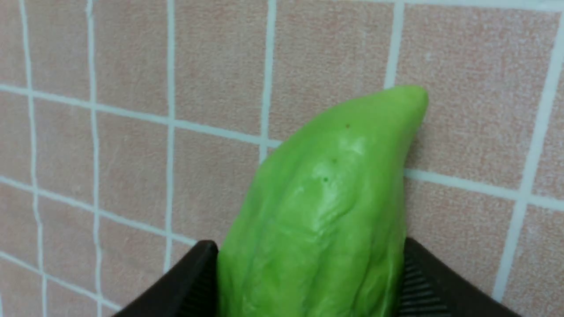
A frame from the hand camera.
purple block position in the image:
Can't see any purple block.
